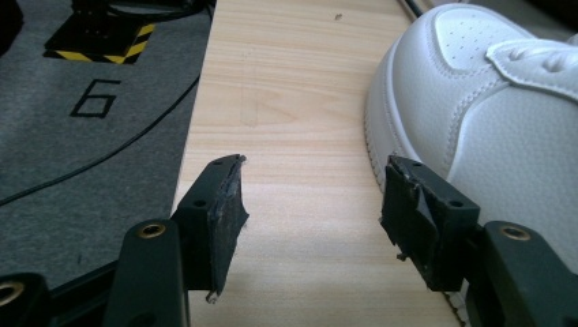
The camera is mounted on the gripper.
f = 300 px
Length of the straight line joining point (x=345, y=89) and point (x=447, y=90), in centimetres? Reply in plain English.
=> Best guess: 8.6 cm.
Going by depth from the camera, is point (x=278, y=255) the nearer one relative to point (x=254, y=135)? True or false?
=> True.
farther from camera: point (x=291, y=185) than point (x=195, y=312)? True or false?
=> True.
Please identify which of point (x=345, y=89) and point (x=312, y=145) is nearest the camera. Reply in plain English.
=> Point (x=312, y=145), I think.
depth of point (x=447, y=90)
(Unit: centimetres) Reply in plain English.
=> Point (x=447, y=90) sits about 12.7 cm away.
